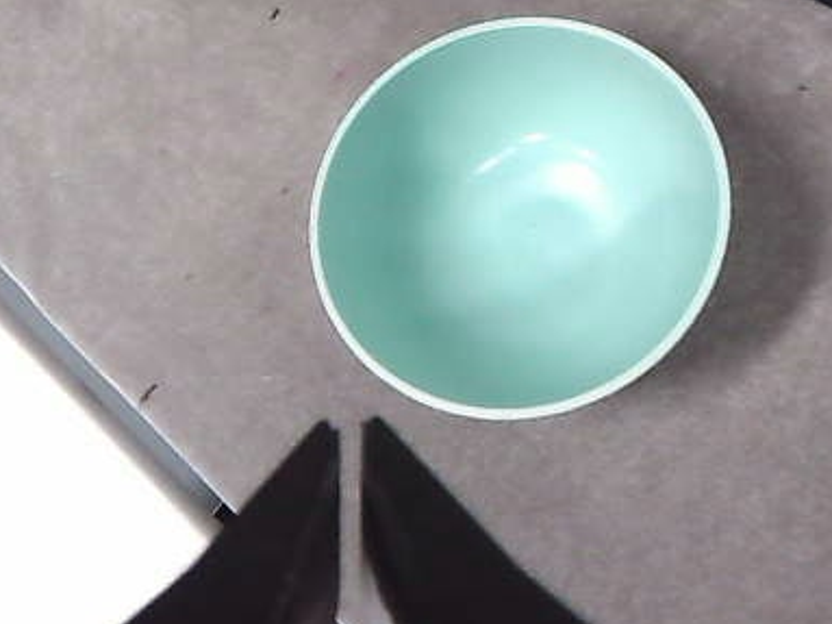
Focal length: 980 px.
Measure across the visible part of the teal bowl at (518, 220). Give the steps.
True size ≈ 12.3 cm
Edges: (311, 218), (728, 218)
Apparent size = 728 − 311 = 417 px
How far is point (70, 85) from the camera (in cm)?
42.7
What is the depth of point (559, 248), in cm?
32.5
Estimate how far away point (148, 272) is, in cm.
38.3
